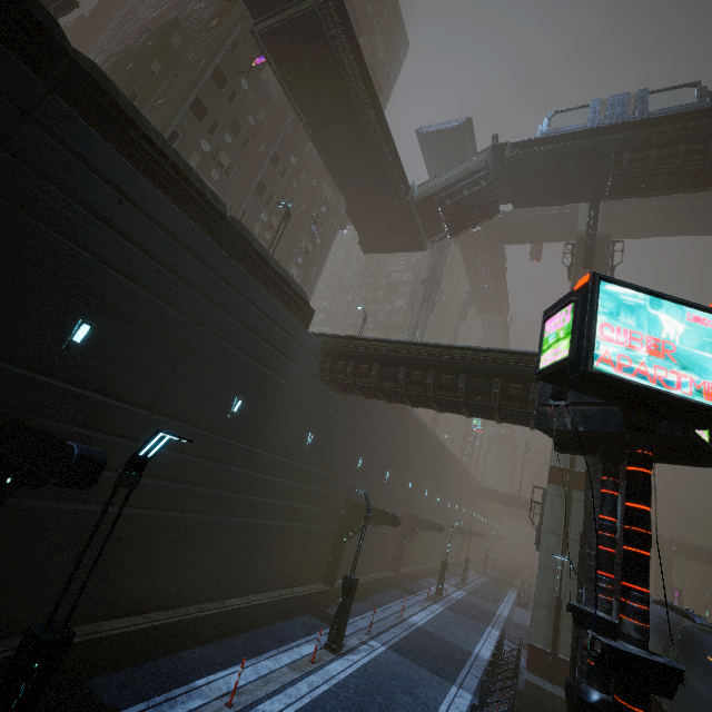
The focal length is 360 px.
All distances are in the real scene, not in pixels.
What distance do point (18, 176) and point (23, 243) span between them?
143 cm

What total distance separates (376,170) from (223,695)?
27.5 metres

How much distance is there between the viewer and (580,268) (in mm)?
25234

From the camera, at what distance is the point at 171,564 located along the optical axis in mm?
12430

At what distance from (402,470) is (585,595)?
2097 centimetres

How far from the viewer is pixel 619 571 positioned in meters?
10.6

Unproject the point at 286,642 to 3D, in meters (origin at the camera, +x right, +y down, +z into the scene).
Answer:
(-2.49, 10.25, 12.73)

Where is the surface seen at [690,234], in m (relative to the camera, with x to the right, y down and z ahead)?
(36.65, -13.36, 39.03)

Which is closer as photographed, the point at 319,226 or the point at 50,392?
the point at 50,392

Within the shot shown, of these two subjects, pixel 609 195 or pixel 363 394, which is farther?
pixel 609 195

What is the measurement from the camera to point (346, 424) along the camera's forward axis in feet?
70.7

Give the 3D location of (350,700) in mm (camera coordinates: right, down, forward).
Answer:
(-149, 10223, 10570)

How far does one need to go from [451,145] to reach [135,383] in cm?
3931

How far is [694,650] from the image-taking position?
12.1 m

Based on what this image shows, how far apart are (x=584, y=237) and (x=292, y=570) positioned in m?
29.3

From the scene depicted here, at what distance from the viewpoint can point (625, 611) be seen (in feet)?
13.5

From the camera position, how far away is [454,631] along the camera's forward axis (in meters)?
20.1

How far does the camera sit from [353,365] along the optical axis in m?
17.2

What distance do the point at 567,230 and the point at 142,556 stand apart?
1991 inches

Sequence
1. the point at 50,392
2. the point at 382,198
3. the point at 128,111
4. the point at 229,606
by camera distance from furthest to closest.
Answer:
the point at 382,198
the point at 229,606
the point at 128,111
the point at 50,392

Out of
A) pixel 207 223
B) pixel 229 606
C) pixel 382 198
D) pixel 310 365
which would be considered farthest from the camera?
pixel 382 198

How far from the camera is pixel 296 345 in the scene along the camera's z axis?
16.7 m

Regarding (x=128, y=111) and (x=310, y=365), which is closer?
(x=128, y=111)
